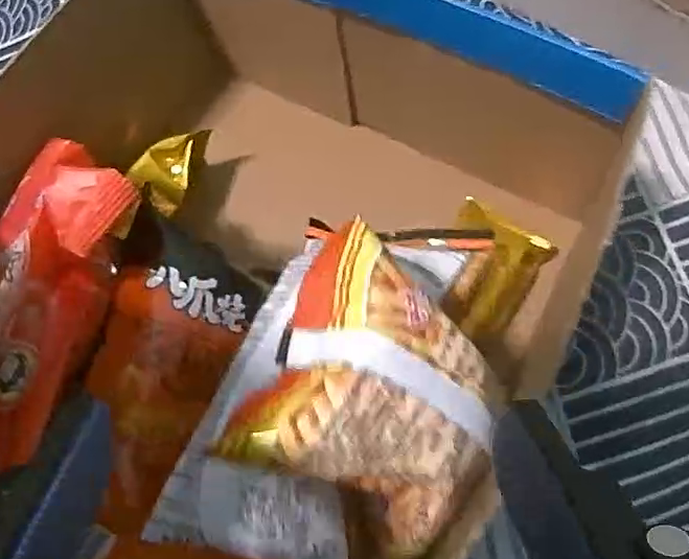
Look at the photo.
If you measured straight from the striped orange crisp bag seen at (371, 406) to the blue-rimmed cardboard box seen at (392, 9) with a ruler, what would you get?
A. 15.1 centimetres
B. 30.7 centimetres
A
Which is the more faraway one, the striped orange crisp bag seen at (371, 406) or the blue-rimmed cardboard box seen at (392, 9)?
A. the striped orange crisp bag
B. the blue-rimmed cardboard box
B
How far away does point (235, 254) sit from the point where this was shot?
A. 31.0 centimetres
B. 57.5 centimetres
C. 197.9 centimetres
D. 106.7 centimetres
A
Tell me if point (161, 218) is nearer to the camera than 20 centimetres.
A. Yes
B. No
B
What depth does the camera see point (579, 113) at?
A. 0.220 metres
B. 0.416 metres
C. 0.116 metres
A
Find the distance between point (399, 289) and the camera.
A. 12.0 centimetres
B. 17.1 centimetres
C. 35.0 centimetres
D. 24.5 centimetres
B
